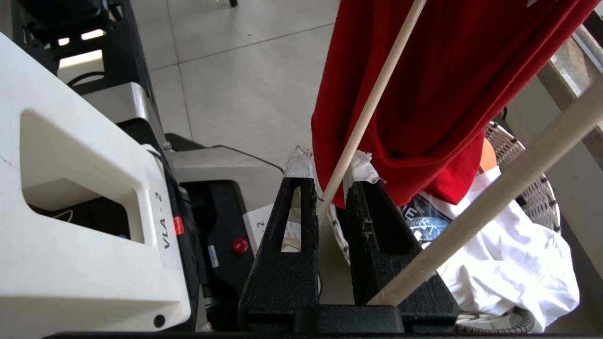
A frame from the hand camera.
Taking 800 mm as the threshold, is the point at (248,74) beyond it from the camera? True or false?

true

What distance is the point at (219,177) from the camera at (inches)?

~23.8 in

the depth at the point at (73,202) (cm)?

~32.9 cm

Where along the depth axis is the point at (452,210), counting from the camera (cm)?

~45.2 cm

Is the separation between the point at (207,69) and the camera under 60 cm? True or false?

false

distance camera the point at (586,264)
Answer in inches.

~27.6 in

